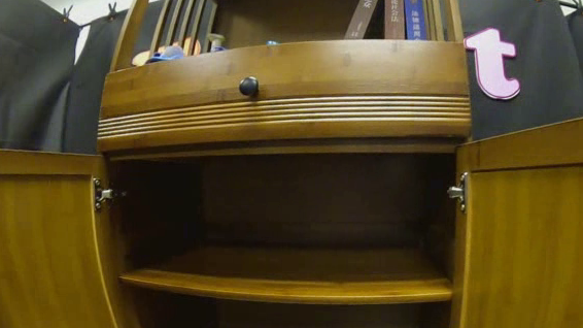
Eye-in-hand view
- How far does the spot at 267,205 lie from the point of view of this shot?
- 829 mm or so.
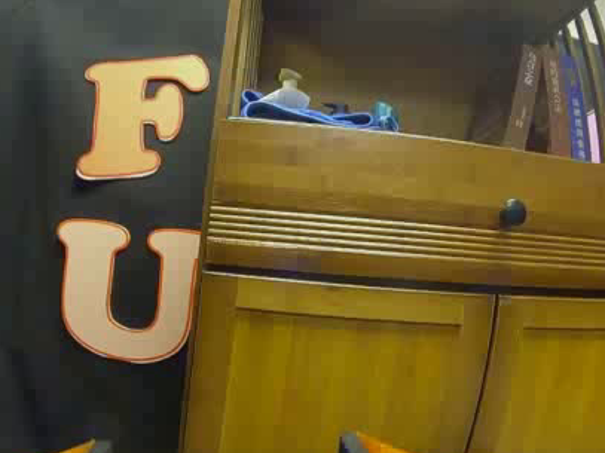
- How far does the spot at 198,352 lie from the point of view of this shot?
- 408 mm or so.
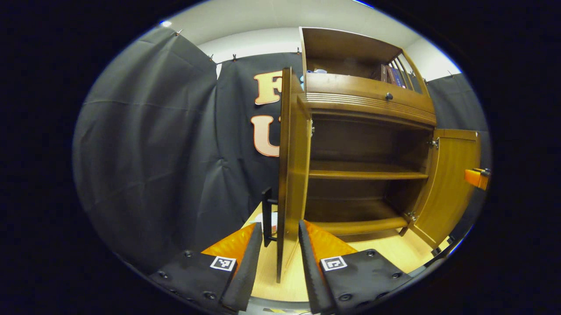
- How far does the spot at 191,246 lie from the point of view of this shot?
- 616 mm or so.
